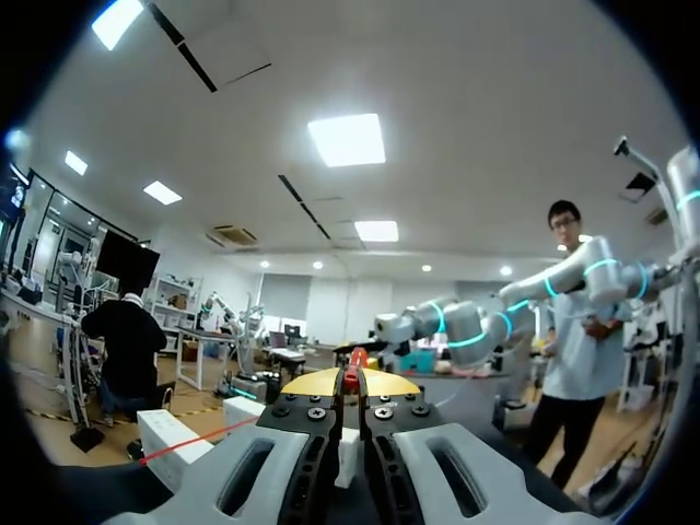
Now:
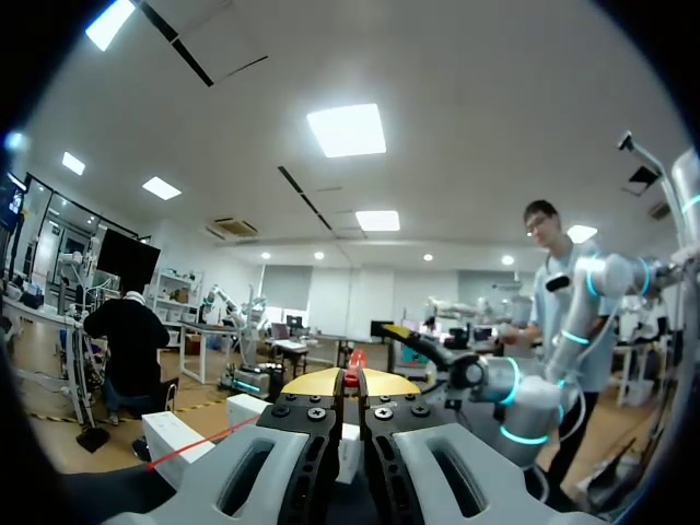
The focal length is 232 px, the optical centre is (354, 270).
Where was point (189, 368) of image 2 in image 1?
[186, 374]
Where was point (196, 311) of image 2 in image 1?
[194, 317]
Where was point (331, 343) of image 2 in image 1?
[329, 354]
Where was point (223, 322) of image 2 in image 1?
[221, 329]
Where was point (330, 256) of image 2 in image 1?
[329, 266]
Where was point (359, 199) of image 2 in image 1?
[358, 209]
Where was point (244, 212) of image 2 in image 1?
[244, 220]
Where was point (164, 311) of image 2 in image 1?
[162, 316]
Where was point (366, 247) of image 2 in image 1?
[365, 257]
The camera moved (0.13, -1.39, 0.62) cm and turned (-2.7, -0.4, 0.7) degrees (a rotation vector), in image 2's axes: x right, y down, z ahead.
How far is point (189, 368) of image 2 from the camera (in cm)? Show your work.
In image 1: (186, 374)
Lens distortion: too large to triangulate
Depth: about 264.6 cm
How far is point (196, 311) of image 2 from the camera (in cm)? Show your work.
In image 1: (194, 317)
Lens distortion: too large to triangulate
Depth: about 404.9 cm
